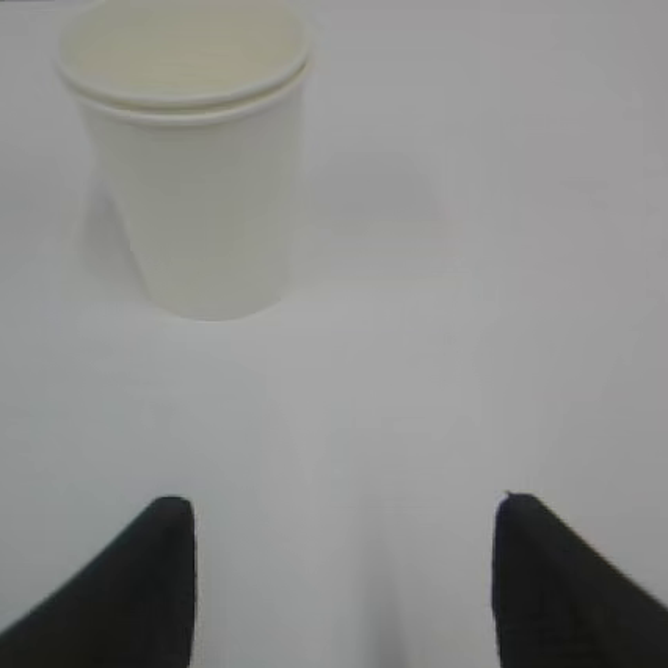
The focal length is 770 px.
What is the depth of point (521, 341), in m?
0.25
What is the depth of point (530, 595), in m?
0.10
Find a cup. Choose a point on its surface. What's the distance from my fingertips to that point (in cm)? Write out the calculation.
Where the fingertips would meet: pixel (345, 553), depth ≈ 12.0 cm
Cup: pixel (199, 231), depth ≈ 23.1 cm
Forward = object depth − fingertip depth = 23.1 − 12.0 = 11.1 cm
Right of the fingertips ≈ -4.2 cm
Down from the fingertips ≈ -6.8 cm
Distance = √(forward² + right² + down²) = √(11.1² + (-4.2)² + (-6.8)²) = 13.7 cm
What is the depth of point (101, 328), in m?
0.25
